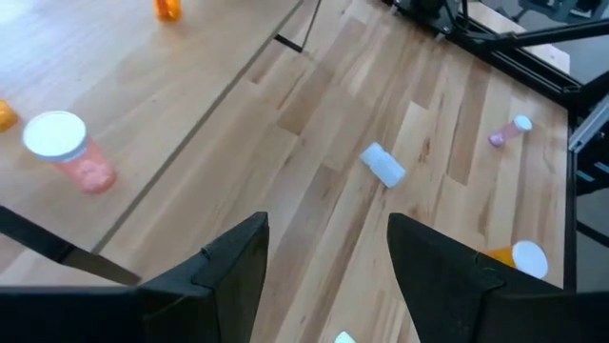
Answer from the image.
Prompt: Would the pink bottle at (x=70, y=151) take up less of the picture if it were relocated to the pink-capped vial's position?
Response: yes

Prompt: Looking at this photo, which side of the pink bottle at (x=70, y=151) holds the pink-capped vial, right or left?
Response: right

Prompt: From the camera's view, to catch the pink-capped vial before it topples sideways into the white bottle at (x=383, y=164), put the support on its right or left side?
Response: left

Prompt: The arm must reach the pink bottle at (x=70, y=151), starting from the white bottle at (x=383, y=164); which direction across the image is that, right or left?
Response: left

